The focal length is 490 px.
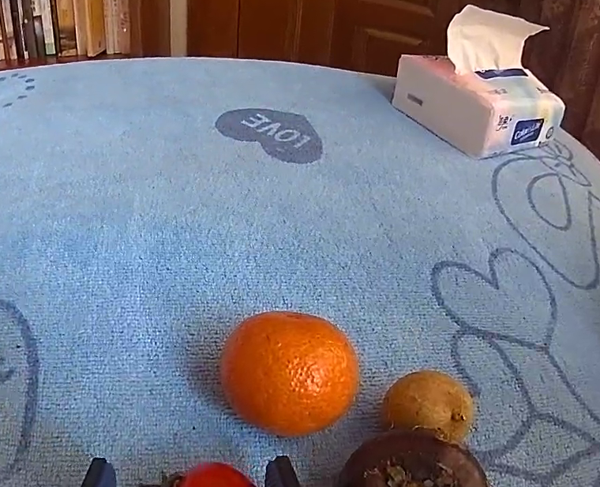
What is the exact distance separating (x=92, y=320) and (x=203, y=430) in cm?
5.7

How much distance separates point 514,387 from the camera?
168 millimetres

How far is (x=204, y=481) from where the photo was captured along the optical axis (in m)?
0.10

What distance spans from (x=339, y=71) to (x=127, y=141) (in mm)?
225

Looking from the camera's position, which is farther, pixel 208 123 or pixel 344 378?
pixel 208 123

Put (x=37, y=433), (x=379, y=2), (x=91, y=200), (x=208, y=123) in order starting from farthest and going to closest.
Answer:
(x=379, y=2) → (x=208, y=123) → (x=91, y=200) → (x=37, y=433)

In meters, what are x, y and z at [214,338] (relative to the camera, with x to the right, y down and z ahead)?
(-0.029, 0.032, 0.160)

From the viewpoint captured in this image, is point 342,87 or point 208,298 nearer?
point 208,298

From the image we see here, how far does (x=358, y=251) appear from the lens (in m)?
0.21

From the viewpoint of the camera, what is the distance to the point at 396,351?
172 mm

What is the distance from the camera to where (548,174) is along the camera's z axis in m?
0.34

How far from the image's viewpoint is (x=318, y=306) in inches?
7.09

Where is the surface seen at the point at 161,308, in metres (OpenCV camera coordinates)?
(-0.049, 0.023, 0.166)

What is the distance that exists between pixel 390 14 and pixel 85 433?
121.5 centimetres

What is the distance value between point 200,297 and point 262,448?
0.06 metres

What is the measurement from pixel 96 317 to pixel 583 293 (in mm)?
235

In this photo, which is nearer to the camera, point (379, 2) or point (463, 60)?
point (463, 60)

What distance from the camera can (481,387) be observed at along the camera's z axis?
6.54 inches

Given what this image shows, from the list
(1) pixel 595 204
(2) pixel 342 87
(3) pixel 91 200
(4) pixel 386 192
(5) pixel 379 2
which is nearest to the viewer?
(3) pixel 91 200

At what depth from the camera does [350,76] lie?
41.3cm

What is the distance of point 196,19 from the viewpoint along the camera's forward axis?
3.701 ft

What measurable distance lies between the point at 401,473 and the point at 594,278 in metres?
0.20

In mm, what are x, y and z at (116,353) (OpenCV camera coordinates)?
(-60, 35, 148)
